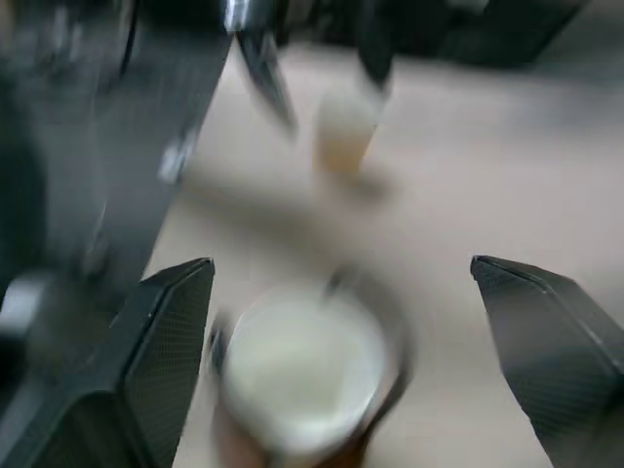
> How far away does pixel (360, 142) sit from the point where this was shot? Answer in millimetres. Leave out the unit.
400
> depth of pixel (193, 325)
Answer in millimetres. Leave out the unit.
85
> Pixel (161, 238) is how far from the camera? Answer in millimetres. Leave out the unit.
350
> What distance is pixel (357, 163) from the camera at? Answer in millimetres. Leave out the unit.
428
